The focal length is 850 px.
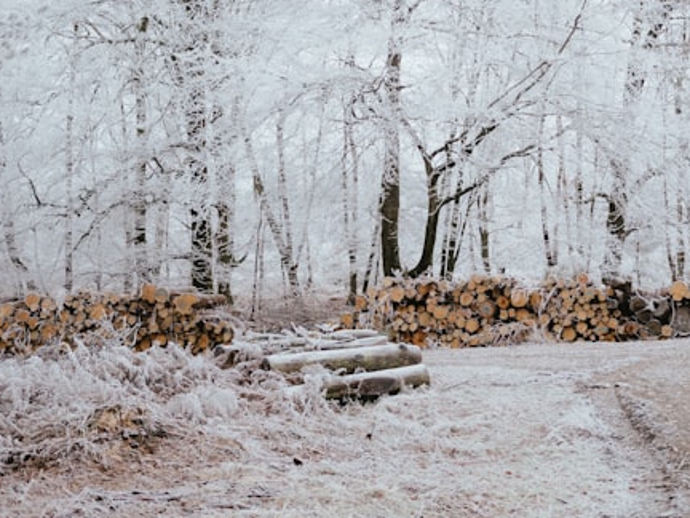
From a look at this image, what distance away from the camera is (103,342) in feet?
23.6

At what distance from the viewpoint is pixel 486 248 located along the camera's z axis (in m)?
16.0

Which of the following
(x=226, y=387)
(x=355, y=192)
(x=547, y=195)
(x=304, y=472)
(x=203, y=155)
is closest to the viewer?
(x=304, y=472)

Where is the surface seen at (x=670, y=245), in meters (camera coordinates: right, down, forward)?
(5.99, -0.23, 15.23)

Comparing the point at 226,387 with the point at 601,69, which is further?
the point at 601,69

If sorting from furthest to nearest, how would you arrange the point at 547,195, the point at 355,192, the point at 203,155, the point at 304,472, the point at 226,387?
the point at 547,195, the point at 355,192, the point at 203,155, the point at 226,387, the point at 304,472

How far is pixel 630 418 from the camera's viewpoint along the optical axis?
630 cm

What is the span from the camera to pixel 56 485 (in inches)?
192

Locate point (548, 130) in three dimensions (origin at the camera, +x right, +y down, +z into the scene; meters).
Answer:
(3.16, -1.99, 12.86)

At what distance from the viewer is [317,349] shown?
748 centimetres

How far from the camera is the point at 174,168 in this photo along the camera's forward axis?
12033 millimetres

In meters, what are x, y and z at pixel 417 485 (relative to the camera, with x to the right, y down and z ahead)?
(0.44, 1.26, 5.10)

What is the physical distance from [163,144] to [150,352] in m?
5.83

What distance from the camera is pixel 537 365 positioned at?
8.14 metres

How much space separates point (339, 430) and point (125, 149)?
7217 mm

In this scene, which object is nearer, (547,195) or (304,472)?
(304,472)

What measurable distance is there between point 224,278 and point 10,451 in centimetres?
840

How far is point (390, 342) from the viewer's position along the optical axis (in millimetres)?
7596

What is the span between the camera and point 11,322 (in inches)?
386

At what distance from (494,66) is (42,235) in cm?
723

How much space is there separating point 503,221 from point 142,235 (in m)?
6.62

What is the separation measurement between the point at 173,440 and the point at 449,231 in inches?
382

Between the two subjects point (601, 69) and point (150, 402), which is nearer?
point (150, 402)
